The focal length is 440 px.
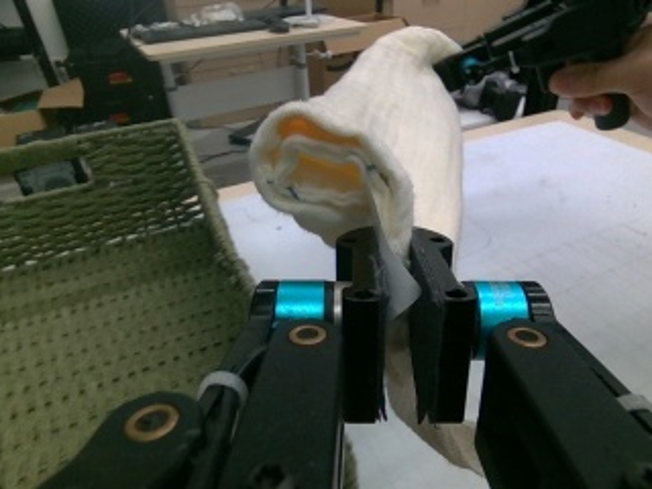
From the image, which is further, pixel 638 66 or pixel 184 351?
pixel 184 351

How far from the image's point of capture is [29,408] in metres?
0.304

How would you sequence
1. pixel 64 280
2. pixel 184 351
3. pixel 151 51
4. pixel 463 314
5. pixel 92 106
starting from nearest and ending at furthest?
pixel 463 314
pixel 184 351
pixel 64 280
pixel 151 51
pixel 92 106

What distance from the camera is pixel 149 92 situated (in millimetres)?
2503

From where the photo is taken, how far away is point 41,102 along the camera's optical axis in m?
2.260

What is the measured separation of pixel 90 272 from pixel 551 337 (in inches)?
17.35

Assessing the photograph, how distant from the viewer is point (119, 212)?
1.476 ft

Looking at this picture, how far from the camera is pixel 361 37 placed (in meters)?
2.346

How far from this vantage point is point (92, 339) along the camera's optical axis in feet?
1.158

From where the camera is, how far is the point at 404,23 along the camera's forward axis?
2.437m

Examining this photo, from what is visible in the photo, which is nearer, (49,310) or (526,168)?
(49,310)

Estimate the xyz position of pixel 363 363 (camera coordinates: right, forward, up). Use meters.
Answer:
(0.007, 0.082, -0.022)

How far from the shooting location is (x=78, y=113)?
2310 millimetres

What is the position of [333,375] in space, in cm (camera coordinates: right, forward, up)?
(0.1, 6.2, -1.8)

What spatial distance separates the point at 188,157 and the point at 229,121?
2.401 metres

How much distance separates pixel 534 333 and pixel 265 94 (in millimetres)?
2094

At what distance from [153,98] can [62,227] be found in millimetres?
2337
